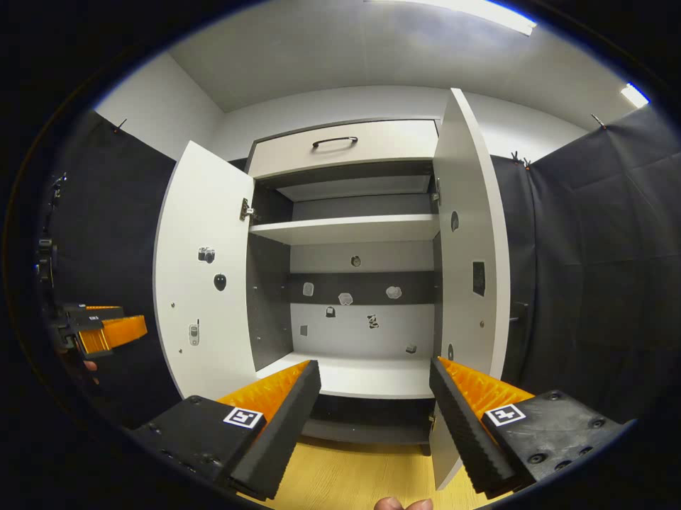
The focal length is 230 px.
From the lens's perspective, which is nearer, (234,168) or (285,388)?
(285,388)

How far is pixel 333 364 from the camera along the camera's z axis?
0.61 meters

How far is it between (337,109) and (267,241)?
61.52 inches

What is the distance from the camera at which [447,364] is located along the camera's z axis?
0.393 feet

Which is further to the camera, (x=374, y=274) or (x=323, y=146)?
(x=374, y=274)

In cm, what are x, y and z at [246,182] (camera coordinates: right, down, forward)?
(-23.7, -20.1, 50.5)

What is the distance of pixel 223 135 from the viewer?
1.62 metres

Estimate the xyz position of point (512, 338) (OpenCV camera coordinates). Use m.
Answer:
(0.787, 0.446, 0.770)

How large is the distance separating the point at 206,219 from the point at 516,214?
1.22m

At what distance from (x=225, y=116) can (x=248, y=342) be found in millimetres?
2369

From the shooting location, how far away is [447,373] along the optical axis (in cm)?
10.9

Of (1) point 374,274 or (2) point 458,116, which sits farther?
(1) point 374,274

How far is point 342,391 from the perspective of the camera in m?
0.41

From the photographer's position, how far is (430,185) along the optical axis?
55.7 cm

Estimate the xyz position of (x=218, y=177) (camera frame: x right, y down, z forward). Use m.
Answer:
(-0.263, -0.184, 0.408)

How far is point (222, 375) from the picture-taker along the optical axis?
1.208 feet

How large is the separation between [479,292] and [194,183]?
486 millimetres

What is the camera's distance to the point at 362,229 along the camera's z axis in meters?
0.53

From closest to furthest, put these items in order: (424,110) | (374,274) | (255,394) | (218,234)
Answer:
(255,394) → (218,234) → (374,274) → (424,110)

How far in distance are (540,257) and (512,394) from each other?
114.8cm

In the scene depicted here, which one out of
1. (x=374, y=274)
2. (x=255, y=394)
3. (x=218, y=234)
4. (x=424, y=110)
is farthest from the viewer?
(x=424, y=110)

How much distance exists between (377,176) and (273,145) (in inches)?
11.81

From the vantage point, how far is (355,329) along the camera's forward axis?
709 millimetres
